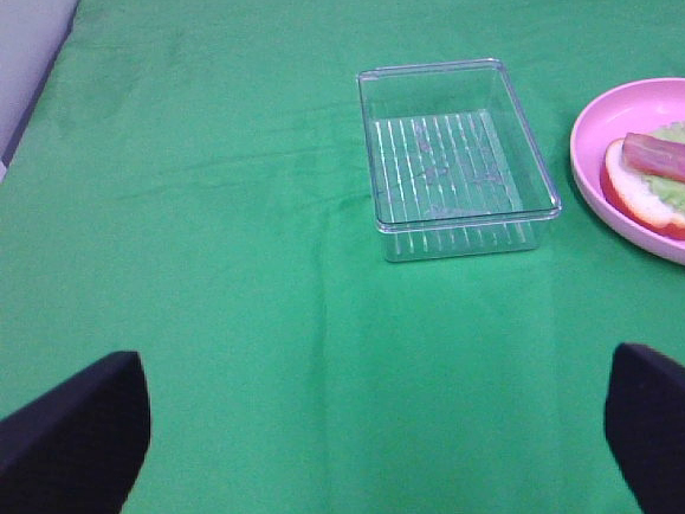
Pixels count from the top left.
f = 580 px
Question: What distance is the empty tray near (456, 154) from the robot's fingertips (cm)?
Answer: 42.2 centimetres

